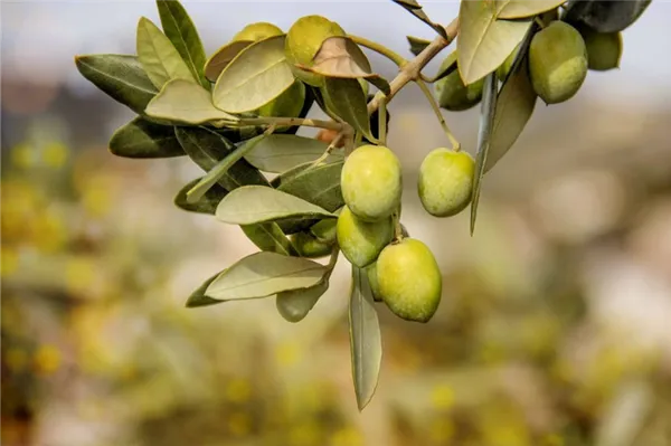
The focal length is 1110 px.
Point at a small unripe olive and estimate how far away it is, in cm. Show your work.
Location: (409, 280)
Endpoints: (398, 243), (422, 321)
Apparent size = sqrt((422 - 398)^2 + (321 - 243)^2) = 82 px
Actual size: about 2.2 cm
Depth = focal length * actual size / apparent size = 1110 * 2.2 / 82 = 29.8 cm
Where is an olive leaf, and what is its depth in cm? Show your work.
Location: (483, 140)
Endpoints: (471, 234), (492, 73)
Apparent size = sqrt((492 - 471)^2 + (234 - 73)^2) = 162 px
Actual size: about 4.4 cm
Depth = focal length * actual size / apparent size = 1110 * 4.4 / 162 = 30.1 cm
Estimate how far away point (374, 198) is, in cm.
28.3
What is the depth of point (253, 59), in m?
0.30
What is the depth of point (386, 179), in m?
0.28
